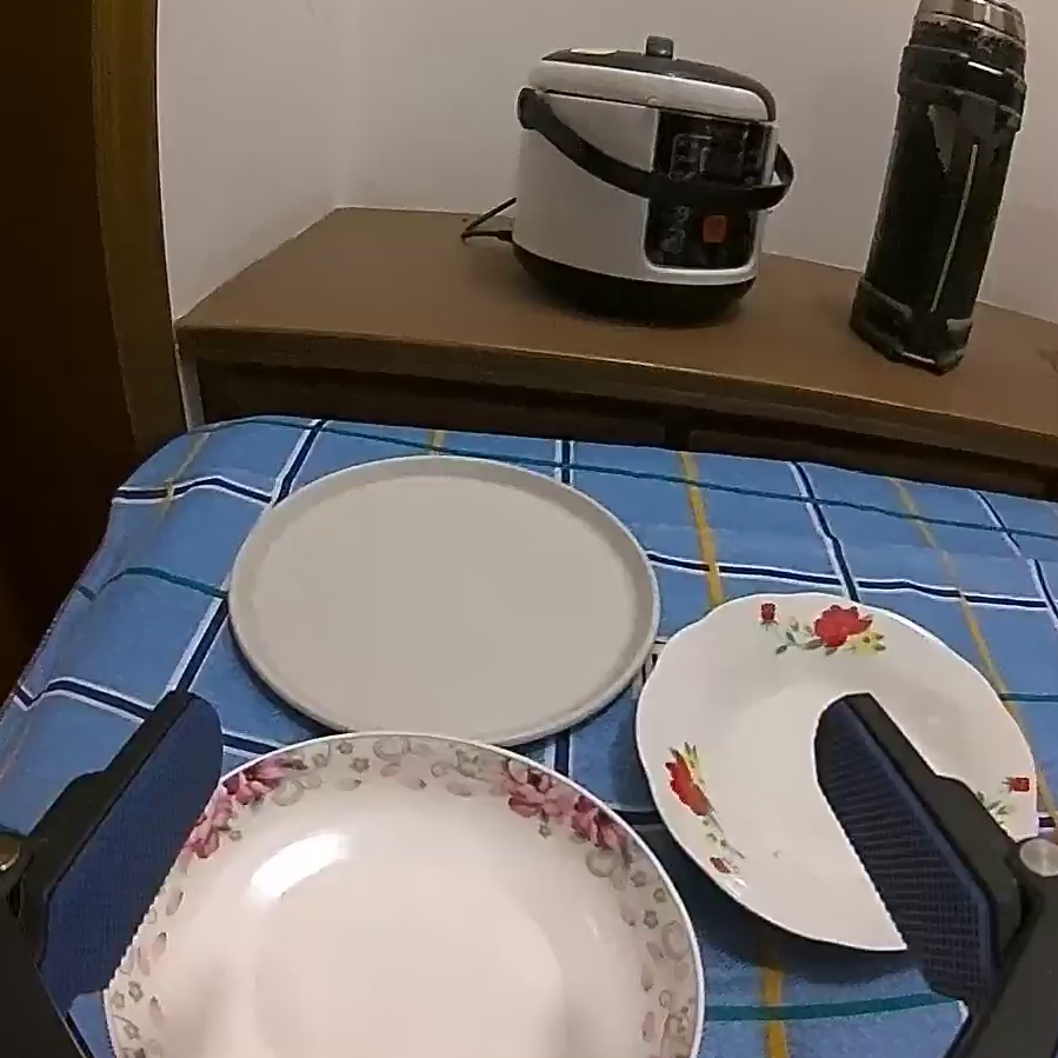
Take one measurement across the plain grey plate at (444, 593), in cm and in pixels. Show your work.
Physical size ≈ 20.4 cm
Edges: (229, 577), (658, 617)
Size in pixels = √((658 − 229)² + (617 − 577)²) = 431 px
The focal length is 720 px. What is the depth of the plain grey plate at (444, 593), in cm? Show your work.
Distance = focal length × physical size / size in pixels = 720 × 20.4 / 431 = 34.1 cm
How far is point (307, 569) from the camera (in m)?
0.345
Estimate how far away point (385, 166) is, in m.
0.797
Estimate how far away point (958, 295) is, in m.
0.505
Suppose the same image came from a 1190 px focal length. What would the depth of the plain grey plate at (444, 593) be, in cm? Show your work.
Distance = focal length × physical size / size in pixels = 1190 × 20.4 / 431 = 56.3 cm
